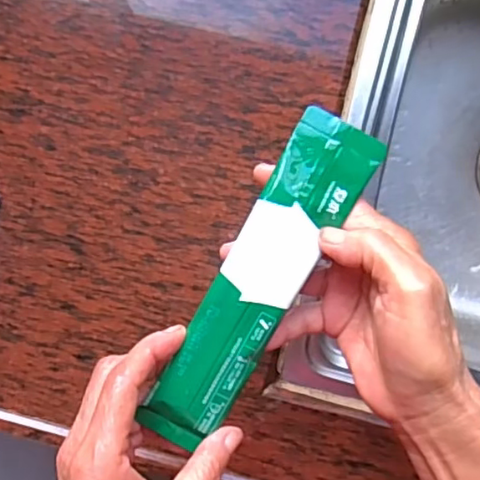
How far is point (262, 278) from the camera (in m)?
0.288
